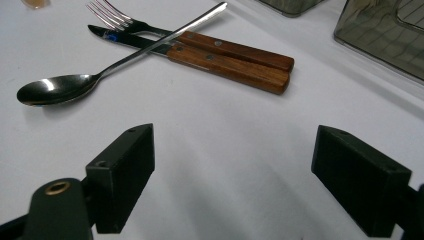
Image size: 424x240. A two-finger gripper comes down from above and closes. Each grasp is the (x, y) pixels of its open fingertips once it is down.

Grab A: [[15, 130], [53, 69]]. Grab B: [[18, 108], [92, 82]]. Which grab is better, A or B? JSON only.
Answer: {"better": "A", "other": "slips"}

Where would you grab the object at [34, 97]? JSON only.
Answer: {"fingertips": [[55, 121], [56, 73]]}

